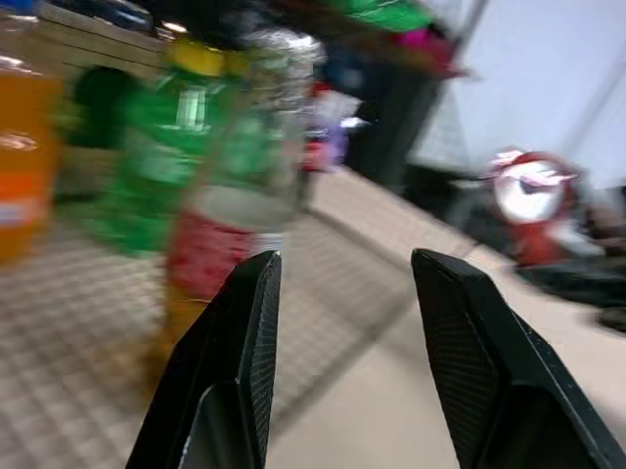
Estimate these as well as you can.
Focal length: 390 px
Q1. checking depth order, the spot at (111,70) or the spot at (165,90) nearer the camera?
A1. The spot at (165,90).

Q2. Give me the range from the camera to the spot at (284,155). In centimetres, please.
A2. ~16.3 cm.

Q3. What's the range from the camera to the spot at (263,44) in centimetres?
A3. ~14.8 cm.

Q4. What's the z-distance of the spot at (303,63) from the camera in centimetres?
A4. ~15.4 cm.

